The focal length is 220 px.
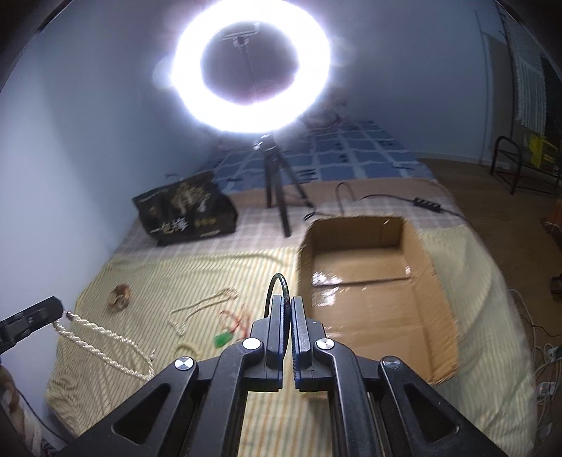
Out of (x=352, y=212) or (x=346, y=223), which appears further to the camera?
(x=352, y=212)

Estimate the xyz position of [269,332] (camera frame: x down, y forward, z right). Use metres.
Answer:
(0.037, 0.086, -0.006)

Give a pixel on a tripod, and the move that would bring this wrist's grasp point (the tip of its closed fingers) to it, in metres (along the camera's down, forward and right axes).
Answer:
[278, 190], offset (-0.142, 0.288, -0.011)

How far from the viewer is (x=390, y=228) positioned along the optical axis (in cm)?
32.8

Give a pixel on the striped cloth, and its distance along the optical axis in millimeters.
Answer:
(316, 422), 179 millimeters

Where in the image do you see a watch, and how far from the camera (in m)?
(119,297), 0.345 m

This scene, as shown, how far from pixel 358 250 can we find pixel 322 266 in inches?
2.82

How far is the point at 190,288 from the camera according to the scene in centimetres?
37.1

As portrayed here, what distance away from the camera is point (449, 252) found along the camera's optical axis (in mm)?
304

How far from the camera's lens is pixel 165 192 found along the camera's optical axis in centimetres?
41.9

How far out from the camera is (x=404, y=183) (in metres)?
0.51

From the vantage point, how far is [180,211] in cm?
44.8

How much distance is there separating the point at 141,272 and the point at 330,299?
1.368 ft

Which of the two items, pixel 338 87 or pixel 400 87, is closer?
pixel 338 87

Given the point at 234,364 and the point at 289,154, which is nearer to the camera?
the point at 234,364

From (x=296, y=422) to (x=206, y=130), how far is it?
1283 mm

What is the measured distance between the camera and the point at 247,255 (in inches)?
15.73

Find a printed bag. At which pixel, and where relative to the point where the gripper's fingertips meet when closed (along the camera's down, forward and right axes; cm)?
[186, 211], offset (-11.0, 31.8, -21.6)

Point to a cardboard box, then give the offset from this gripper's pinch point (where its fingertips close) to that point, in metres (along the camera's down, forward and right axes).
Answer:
(369, 299), offset (0.042, 0.155, 0.122)

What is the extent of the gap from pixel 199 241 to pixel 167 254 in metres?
0.09

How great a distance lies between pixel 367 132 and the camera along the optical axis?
3.311 ft

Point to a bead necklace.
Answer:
(198, 306)

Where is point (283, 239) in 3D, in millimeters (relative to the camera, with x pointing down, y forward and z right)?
(-9, 431, 1)
